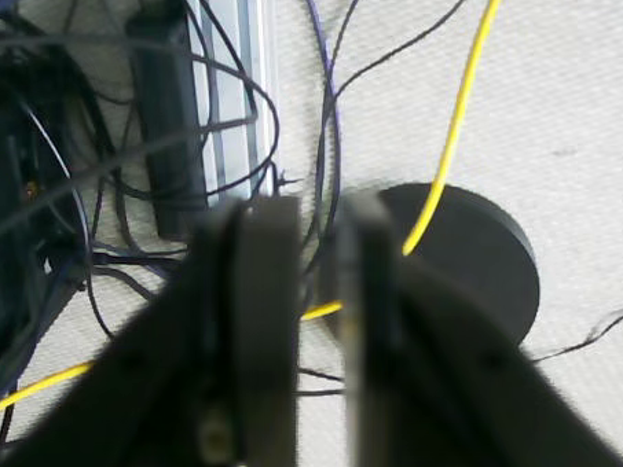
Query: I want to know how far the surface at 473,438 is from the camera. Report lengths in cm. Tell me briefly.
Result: Around 7.1 cm.
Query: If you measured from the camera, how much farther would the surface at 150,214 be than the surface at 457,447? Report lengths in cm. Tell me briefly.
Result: Roughly 70.0 cm.
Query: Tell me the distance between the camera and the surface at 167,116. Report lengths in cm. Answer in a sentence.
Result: That's 70.2 cm.
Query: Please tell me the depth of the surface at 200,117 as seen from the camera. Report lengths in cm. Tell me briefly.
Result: Around 70.2 cm.
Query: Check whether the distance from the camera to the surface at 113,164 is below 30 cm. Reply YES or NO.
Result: NO
